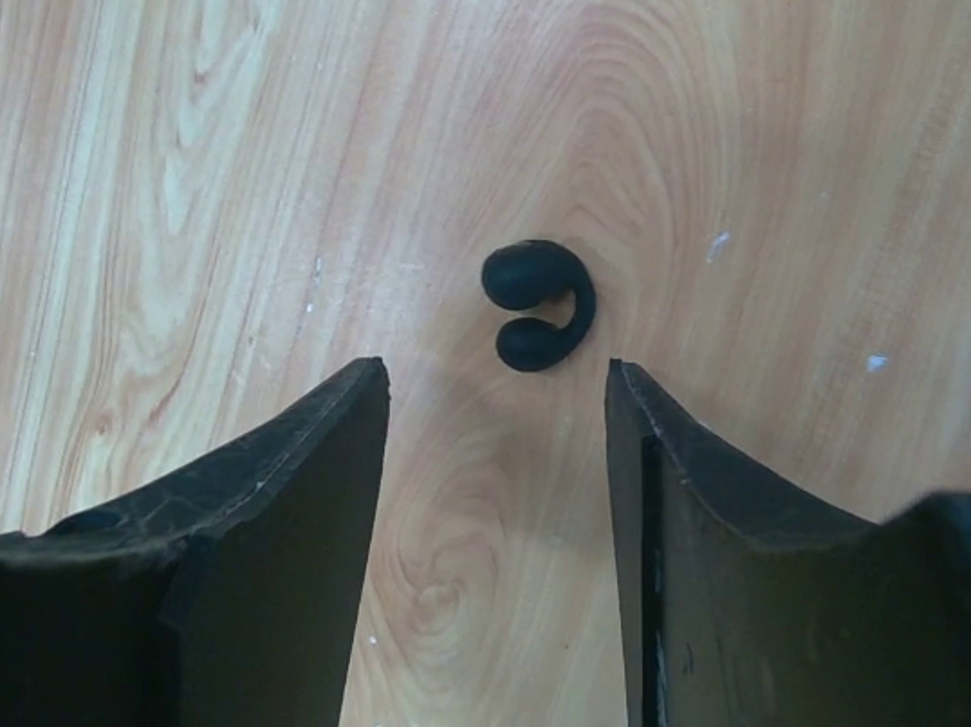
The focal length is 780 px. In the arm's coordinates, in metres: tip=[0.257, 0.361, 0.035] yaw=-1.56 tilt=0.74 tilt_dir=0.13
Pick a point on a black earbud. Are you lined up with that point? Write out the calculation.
Black earbud: pixel (533, 271)
Going straight down, the gripper lands at: (500, 361)
Gap right in the picture ≈ 0.007 m
Gap up in the picture ≈ 0.020 m
Picture right, in the arm's axes = (cos(yaw), sin(yaw)) = (cos(-1.56), sin(-1.56)) = (0.011, -1.000)
Picture up, in the arm's axes = (-sin(yaw), cos(yaw)) = (1.000, 0.011)
Move = gap right × picture right + gap up × picture up = 0.007 × (0.011, -1.000) + 0.020 × (1.000, 0.011) = (0.020, -0.007) m
Goal = tip + move = (0.257, 0.361) + (0.020, -0.007) = (0.277, 0.354) m
Distance to move = √(0.020² + (-0.007)²) = 0.021 m
Lined up (within 0.02 m)? 0.021 ≥ 0.02, so no
